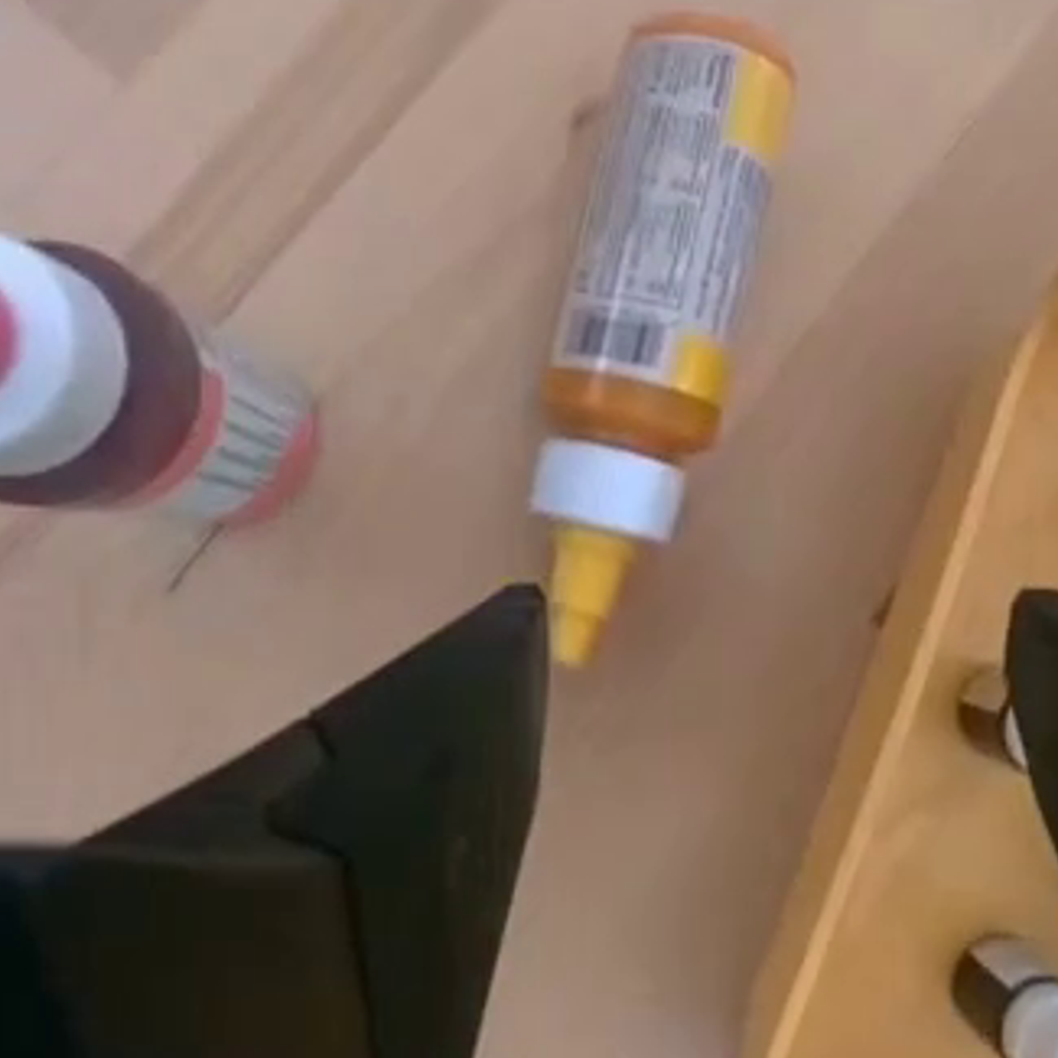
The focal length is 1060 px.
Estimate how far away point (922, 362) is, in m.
0.226
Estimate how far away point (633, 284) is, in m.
0.189
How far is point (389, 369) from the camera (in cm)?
21.6
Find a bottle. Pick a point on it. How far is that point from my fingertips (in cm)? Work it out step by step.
Where the fingertips would meet: at (769, 661), depth ≈ 10.9 cm
Bottle: at (695, 125), depth ≈ 19.2 cm
Forward = object depth − fingertip depth = 19.2 − 10.9 = 8.3 cm
Right of the fingertips ≈ -0.5 cm
Down from the fingertips ≈ -8.3 cm
Straight-line distance = √(forward² + right² + down²) = √(8.3² + (-0.5)² + (-8.3)²) = 11.7 cm
